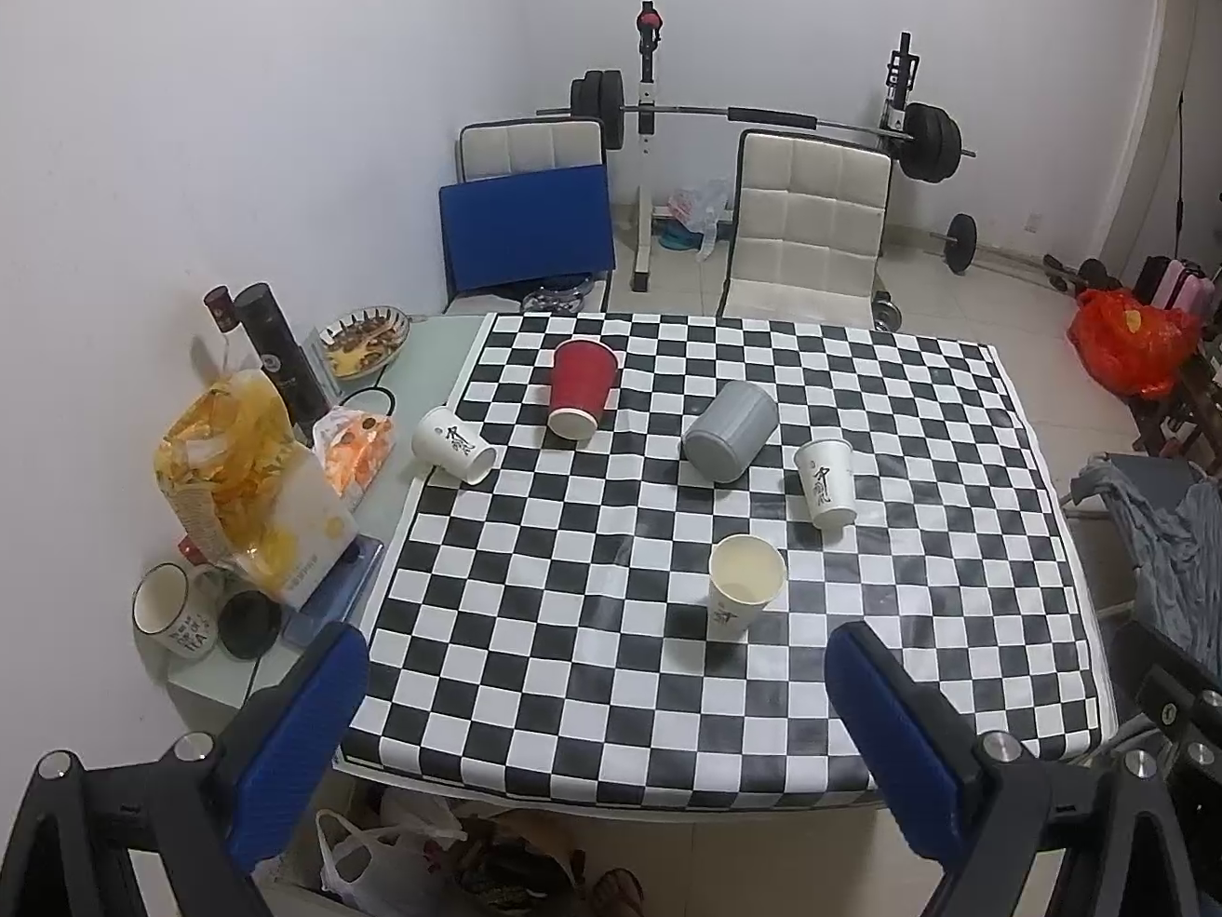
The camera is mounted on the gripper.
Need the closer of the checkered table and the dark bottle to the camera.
The checkered table

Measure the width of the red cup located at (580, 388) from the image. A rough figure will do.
Around 8 cm

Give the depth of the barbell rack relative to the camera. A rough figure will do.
Around 176 cm

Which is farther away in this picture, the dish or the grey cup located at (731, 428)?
The dish

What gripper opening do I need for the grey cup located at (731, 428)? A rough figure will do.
Around 8 cm

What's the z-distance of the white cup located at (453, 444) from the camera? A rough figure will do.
Around 67 cm

